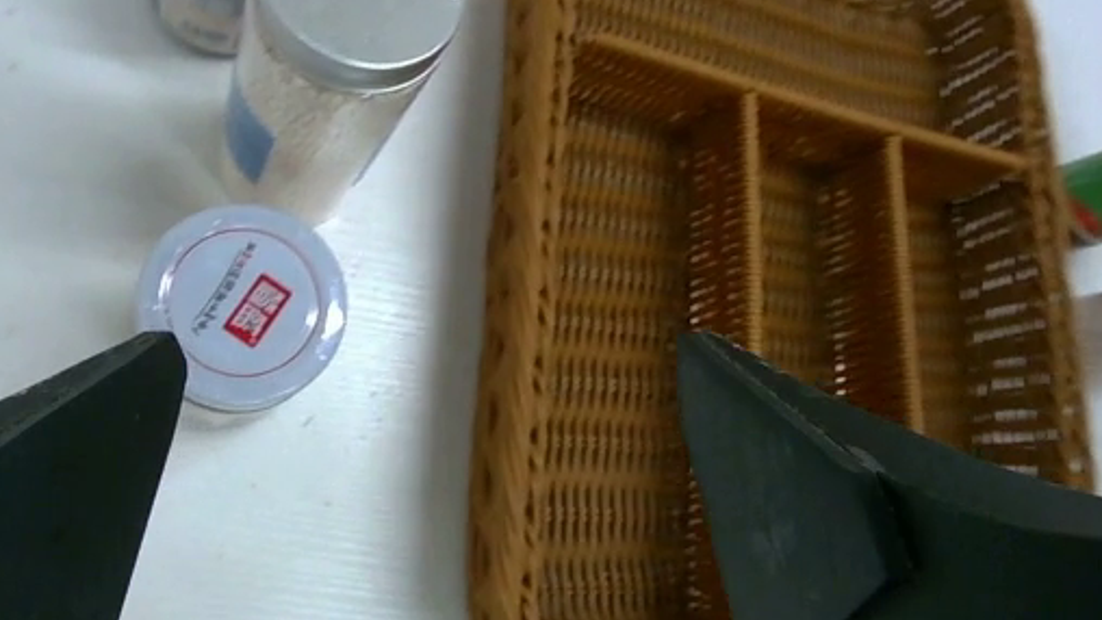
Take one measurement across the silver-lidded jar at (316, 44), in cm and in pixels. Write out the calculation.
Actual span ≈ 5.1 cm
Endpoints: (248, 23), (426, 78)
Span in pixels = √((426 − 248)² + (78 − 23)²) = 186 px
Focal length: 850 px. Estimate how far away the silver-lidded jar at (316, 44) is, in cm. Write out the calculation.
Distance = focal length × actual span / span in pixels = 850 × 5.1 / 186 = 23.3 cm
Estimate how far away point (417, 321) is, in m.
0.36
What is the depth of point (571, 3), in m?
0.36
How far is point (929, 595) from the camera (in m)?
0.07
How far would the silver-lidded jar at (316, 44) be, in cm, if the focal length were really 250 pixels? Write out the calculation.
Distance = focal length × actual span / span in pixels = 250 × 5.1 / 186 = 6.9 cm
